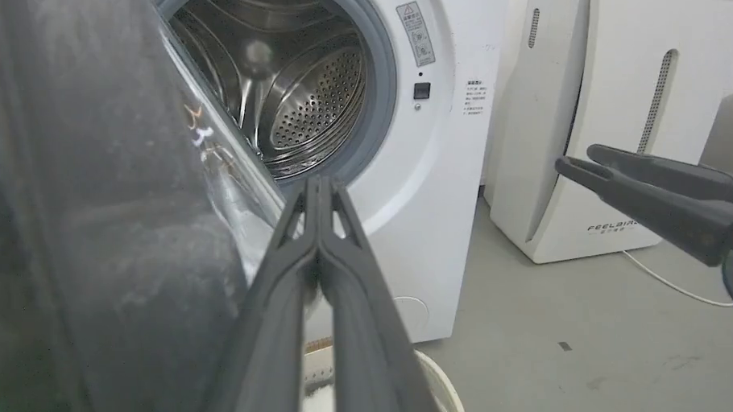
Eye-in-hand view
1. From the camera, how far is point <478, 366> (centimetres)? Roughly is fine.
73cm.
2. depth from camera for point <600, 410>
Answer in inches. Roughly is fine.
26in.
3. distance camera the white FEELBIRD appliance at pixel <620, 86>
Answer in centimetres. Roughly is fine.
74cm.
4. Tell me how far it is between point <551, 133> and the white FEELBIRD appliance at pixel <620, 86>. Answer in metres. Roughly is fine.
0.15m.
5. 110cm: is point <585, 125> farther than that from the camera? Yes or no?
No.
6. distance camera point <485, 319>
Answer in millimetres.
828mm.
